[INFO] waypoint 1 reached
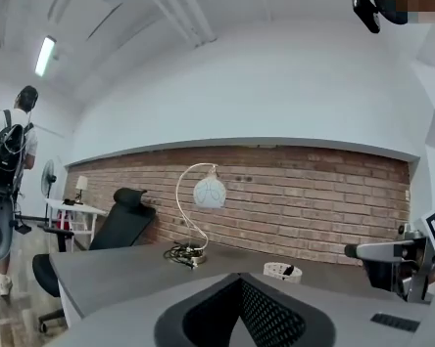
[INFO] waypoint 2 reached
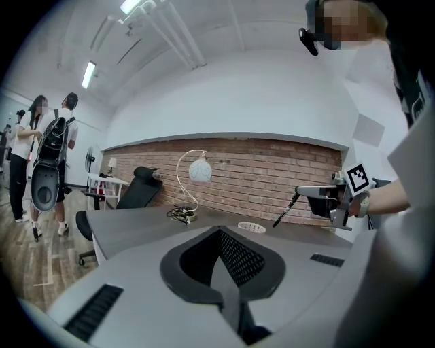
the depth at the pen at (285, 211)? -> Around 0.246 m.
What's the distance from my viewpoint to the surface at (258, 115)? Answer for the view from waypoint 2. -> Around 0.792 m.
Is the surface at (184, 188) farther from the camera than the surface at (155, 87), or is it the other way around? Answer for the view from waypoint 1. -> The surface at (155, 87).
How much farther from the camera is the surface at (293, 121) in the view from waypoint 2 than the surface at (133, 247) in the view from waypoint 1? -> 0.099 m.
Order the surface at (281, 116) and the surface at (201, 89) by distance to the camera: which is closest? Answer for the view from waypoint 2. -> The surface at (281, 116).
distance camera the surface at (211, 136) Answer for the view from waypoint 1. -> Around 1.026 m.
